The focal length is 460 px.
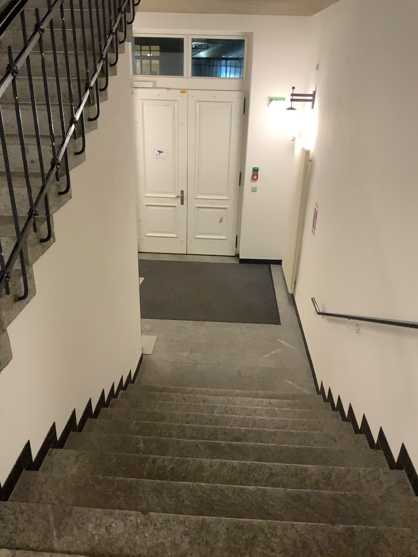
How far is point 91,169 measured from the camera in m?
3.03

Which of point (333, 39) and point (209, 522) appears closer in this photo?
point (209, 522)

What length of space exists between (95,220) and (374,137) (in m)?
2.03

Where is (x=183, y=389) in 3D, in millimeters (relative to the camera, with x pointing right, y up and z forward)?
(-236, -1093, 4312)

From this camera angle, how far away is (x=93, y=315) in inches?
129

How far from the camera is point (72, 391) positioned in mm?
2900

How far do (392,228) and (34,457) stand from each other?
2388 millimetres

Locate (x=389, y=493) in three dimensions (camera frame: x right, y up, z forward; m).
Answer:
(0.88, -1.08, 2.24)

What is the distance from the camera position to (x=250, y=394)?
14.0 feet

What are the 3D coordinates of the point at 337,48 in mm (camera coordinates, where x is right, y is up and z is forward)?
(1222, 2124, 4367)

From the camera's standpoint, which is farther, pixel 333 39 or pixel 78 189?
pixel 333 39

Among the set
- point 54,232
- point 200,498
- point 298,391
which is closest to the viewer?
point 200,498

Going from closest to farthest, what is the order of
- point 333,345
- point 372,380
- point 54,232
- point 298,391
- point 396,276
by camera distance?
point 54,232 < point 396,276 < point 372,380 < point 333,345 < point 298,391

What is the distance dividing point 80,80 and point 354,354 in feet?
8.43

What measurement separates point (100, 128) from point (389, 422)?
269 cm

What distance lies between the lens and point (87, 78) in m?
2.48

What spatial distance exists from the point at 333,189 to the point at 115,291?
2233 millimetres

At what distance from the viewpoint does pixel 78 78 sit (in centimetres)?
245

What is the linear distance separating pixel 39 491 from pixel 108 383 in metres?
1.80

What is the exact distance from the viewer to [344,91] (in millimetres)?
4090

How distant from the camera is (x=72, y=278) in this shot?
2783 millimetres

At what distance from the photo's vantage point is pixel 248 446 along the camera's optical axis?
2887mm

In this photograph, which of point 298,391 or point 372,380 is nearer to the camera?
point 372,380
